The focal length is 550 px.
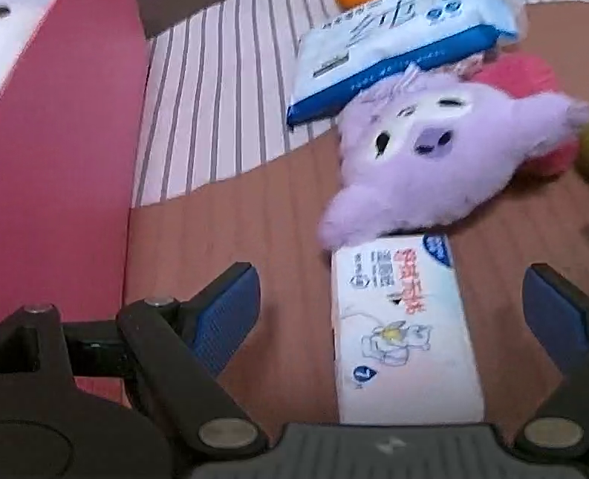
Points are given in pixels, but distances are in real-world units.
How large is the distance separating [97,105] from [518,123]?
0.17 metres

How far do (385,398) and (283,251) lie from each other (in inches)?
3.49

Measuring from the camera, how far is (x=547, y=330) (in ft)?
0.39

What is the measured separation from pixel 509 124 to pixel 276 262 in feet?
0.35

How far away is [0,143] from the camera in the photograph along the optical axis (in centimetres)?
12.5

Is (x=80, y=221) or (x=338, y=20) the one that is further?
(x=338, y=20)

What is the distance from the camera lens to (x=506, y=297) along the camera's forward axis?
0.654 ft

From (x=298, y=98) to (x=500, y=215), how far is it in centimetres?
11.5

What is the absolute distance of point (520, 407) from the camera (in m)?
0.17

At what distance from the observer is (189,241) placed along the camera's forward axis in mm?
238

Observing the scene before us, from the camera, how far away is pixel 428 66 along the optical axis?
0.25 m

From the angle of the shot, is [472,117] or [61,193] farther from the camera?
[472,117]

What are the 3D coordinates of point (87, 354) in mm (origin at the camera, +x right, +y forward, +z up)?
(-40, 99, -23)

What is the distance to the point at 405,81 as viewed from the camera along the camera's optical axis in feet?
0.78

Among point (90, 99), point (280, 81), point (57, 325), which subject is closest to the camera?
point (57, 325)

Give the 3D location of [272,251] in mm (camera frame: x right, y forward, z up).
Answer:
(-9, 229, -5)

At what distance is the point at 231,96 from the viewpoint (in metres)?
0.31

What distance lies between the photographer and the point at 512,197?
0.769 feet

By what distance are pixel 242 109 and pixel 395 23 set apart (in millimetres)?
96

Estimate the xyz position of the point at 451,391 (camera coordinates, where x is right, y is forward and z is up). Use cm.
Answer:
(4.4, 15.4, -4.6)

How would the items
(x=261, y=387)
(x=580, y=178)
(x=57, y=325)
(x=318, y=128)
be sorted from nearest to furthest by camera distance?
(x=57, y=325)
(x=261, y=387)
(x=580, y=178)
(x=318, y=128)

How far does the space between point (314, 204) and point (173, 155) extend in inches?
3.29

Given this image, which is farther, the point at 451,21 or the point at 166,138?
the point at 166,138
